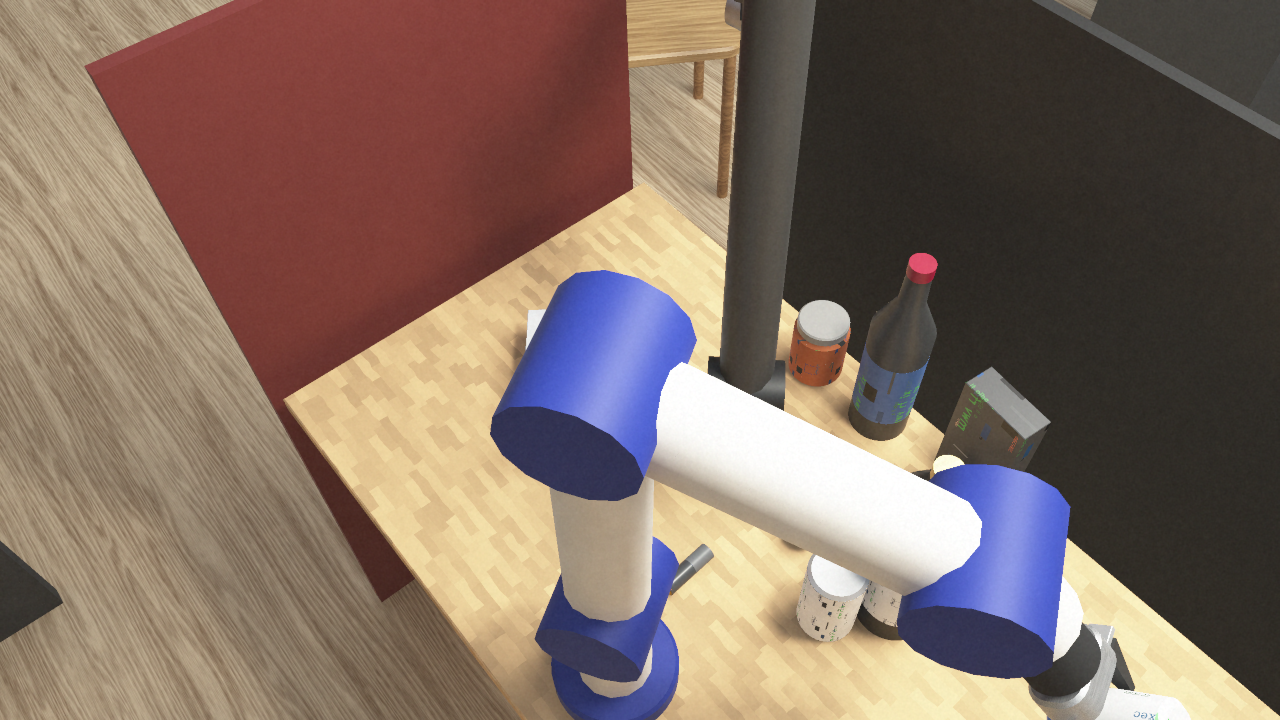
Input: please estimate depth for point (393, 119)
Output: 1.28 meters.
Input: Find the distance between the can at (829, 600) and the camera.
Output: 1.09 meters.
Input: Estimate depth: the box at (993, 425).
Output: 1.17 meters.
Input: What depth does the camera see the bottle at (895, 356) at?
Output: 1.20 meters.
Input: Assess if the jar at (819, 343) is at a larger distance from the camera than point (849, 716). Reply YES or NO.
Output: YES.
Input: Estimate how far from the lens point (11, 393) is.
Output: 2.32 meters.
